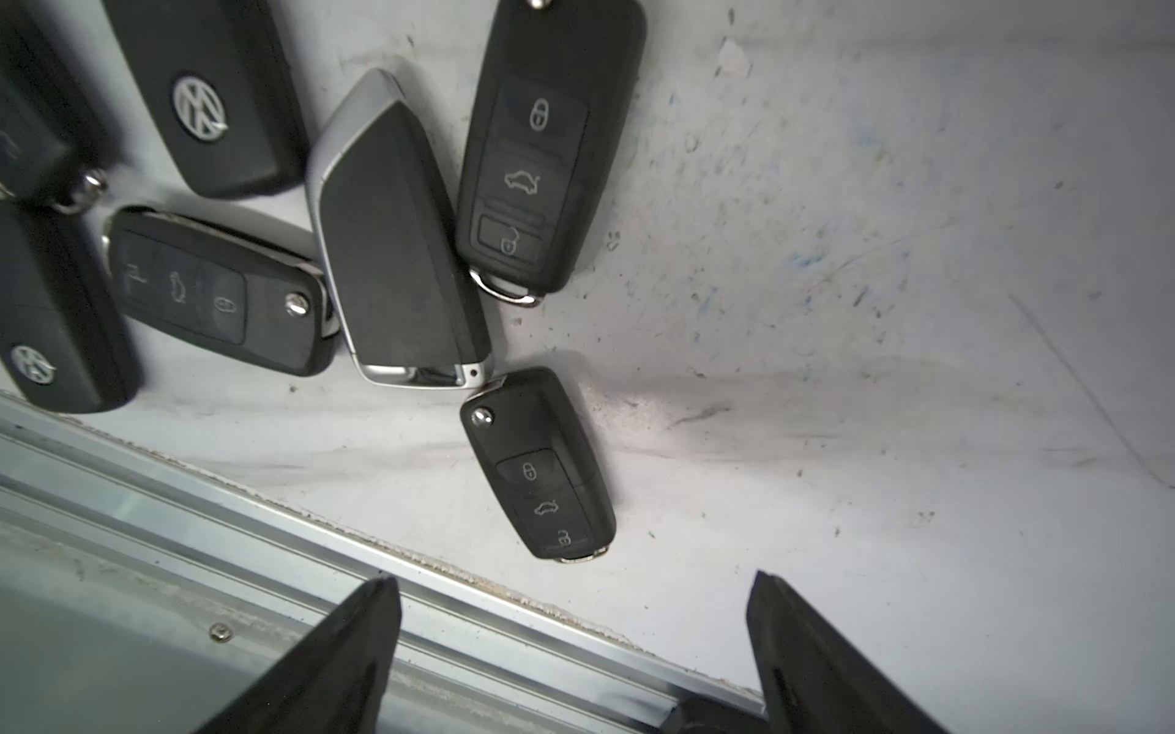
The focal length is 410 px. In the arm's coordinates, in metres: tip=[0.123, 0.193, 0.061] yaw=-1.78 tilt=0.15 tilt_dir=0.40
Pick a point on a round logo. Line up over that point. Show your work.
Round logo: pixel (197, 105)
Where the gripper would land: (589, 504)
Gap right in the image ≈ -0.095 m
Gap up in the image ≈ 0.101 m
Image right, in the arm's axes = (cos(yaw), sin(yaw)) = (cos(-1.78), sin(-1.78)) = (-0.208, -0.978)
Image up, in the arm's axes = (-sin(yaw), cos(yaw)) = (0.978, -0.208)
Move = gap right × image right + gap up × image up = -0.095 × (-0.208, -0.978) + 0.101 × (0.978, -0.208) = (0.119, 0.072) m
Goal = tip + move = (0.123, 0.193) + (0.119, 0.072) = (0.242, 0.265) m
Length of the move = √(0.119² + 0.072²) = 0.139 m
Lined up to begin with (within 0.02 m)? 0.139 ≥ 0.02, so no
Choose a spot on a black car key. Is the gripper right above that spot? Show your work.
Black car key: pixel (565, 49)
Where the gripper would land: (589, 504)
Gap right in the image ≈ -0.007 m
Gap up in the image ≈ 0.110 m
Image right, in the arm's axes = (cos(yaw), sin(yaw)) = (cos(-1.78), sin(-1.78)) = (-0.208, -0.978)
Image up, in the arm's axes = (-sin(yaw), cos(yaw)) = (0.978, -0.208)
Move = gap right × image right + gap up × image up = -0.007 × (-0.208, -0.978) + 0.110 × (0.978, -0.208) = (0.109, -0.016) m
Goal = tip + move = (0.123, 0.193) + (0.109, -0.016) = (0.232, 0.177) m
Length of the move = √(0.109² + (-0.016)²) = 0.110 m
Lined up (within 0.02 m)? 0.110 ≥ 0.02, so no
